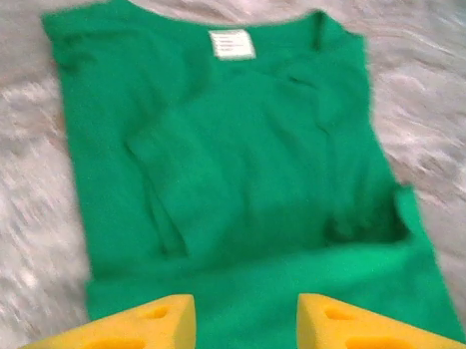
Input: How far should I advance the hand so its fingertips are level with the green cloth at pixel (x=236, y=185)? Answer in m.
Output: 0.158 m
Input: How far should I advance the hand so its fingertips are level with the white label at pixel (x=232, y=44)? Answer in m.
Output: 0.242 m
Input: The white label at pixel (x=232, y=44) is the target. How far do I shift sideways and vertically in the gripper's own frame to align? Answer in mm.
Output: left by 11 mm and up by 29 mm
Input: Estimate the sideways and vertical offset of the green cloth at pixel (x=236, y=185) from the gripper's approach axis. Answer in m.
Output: left by 0.005 m and down by 0.049 m
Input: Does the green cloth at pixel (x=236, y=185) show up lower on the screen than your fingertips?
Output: no
